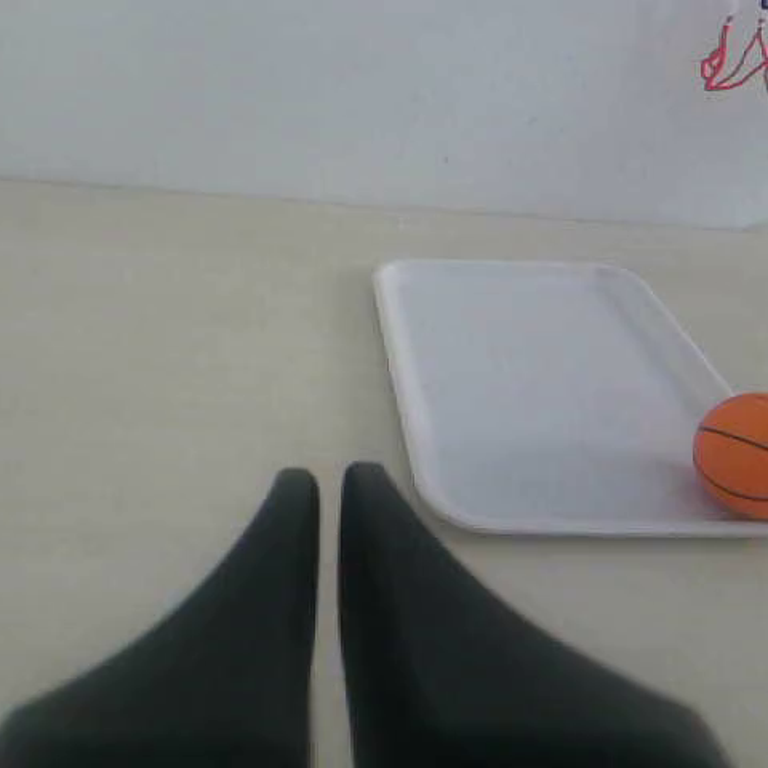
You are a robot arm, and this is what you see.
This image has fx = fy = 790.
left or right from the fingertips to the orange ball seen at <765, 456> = right
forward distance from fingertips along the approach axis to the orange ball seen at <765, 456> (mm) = 225
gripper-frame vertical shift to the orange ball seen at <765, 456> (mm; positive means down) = 103
